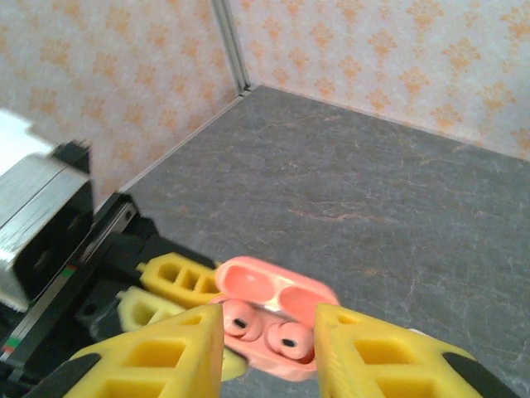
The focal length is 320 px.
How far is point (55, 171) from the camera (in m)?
0.116
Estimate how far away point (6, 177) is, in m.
0.108
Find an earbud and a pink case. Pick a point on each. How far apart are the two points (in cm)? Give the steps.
Earbud: pixel (243, 323), depth ≈ 15.0 cm
Pink case: pixel (277, 289), depth ≈ 15.1 cm
Difference in the image plane ≈ 2.2 cm
Depth difference = 15.1 - 15.0 = 0.1 cm
Total distance = sqrt(difference in the image plane^2 + depth difference^2) = sqrt(2.2^2 + 0.1^2) = 2.2 cm
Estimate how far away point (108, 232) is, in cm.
18.0
